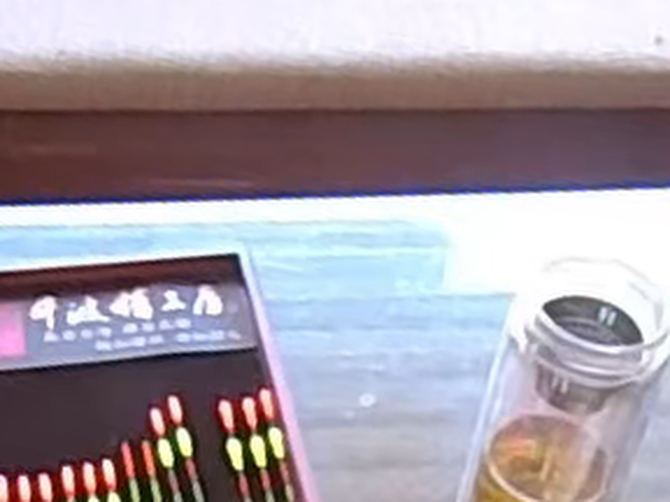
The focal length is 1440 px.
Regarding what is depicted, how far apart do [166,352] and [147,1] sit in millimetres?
506

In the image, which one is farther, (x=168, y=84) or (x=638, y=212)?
(x=168, y=84)

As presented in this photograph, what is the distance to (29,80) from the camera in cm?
116.6

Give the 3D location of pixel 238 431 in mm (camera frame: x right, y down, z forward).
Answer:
(-50, 93, 742)

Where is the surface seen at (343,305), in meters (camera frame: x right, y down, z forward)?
(0.005, 0.032, 0.833)

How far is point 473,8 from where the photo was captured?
128.2 cm

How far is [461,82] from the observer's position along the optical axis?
1234 mm

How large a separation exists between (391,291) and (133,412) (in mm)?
183

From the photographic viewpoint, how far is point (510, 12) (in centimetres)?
128.5

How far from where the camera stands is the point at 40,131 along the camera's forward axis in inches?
48.10

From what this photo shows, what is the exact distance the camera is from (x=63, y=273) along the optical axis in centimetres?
82.6

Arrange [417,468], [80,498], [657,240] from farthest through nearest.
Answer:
[657,240] → [417,468] → [80,498]

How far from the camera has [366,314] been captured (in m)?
0.831

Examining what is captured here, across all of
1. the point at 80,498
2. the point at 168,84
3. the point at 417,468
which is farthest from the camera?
the point at 168,84

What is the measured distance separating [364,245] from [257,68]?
0.344 meters

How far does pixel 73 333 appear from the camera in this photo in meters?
0.790

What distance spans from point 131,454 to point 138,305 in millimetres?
118

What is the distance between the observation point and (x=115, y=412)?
0.749 m

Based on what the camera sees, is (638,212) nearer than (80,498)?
No

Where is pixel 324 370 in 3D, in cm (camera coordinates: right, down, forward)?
(-0.6, 6.6, 79.5)

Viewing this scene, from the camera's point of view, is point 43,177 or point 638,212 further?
point 43,177

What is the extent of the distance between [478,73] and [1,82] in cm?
39.7

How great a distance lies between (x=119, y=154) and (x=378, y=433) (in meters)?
0.538
